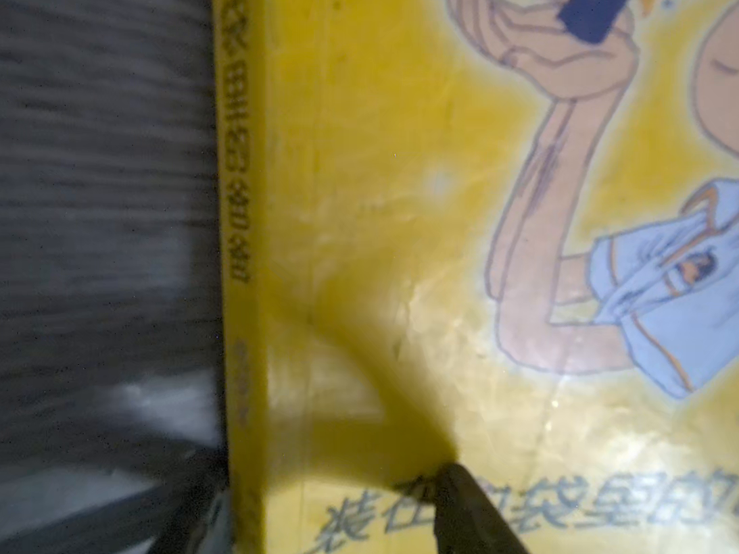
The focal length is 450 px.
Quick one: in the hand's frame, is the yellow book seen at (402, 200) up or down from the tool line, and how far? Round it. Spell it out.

Up six centimetres.

